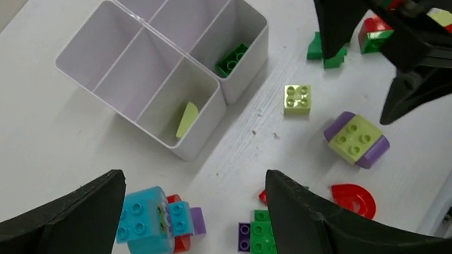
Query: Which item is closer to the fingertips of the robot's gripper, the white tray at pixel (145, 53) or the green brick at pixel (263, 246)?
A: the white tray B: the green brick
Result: B
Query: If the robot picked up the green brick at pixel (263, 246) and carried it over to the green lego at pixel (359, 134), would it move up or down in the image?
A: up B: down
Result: A
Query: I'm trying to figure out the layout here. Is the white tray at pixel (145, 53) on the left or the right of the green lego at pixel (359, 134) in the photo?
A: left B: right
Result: A
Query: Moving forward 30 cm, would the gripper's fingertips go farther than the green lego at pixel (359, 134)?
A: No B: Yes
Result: B
